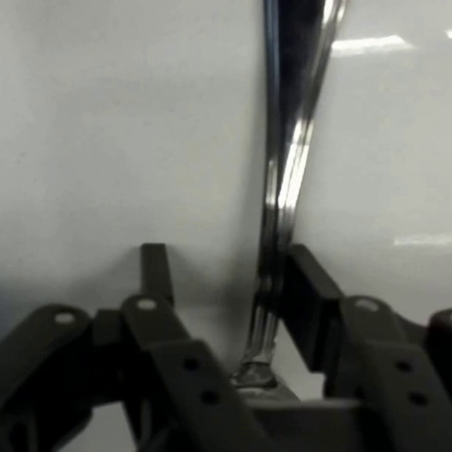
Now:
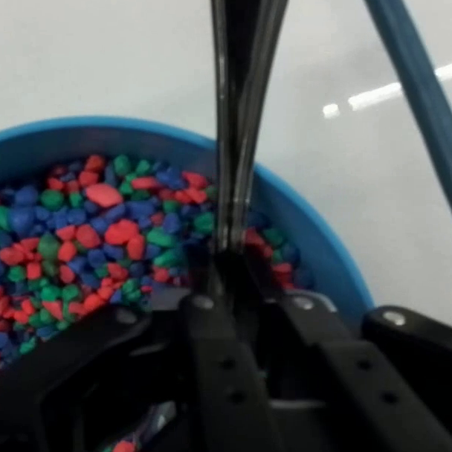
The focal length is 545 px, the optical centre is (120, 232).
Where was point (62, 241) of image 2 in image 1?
moved
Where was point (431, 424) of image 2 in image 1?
on the gripper
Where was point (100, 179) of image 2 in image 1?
moved
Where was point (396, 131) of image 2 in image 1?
[95, 200]
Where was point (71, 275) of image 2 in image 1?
moved
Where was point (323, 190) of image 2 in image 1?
[1, 246]
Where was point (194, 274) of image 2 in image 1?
on the gripper
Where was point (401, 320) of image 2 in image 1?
on the gripper
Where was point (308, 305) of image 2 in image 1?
on the gripper
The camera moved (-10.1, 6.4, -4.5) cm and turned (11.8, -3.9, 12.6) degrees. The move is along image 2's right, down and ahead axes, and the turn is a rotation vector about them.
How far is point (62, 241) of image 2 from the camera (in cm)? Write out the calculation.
In image 1: it moved, so can't triangulate
Depth ~ 17.8 cm
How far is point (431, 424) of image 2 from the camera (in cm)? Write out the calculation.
In image 1: it moves with the camera, so can't triangulate
Depth ~ 8.1 cm
